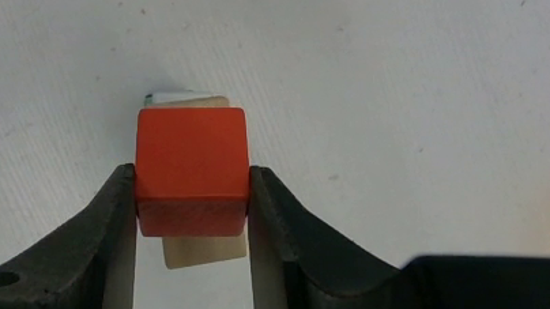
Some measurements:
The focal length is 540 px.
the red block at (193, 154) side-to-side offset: 0.001 m to the left
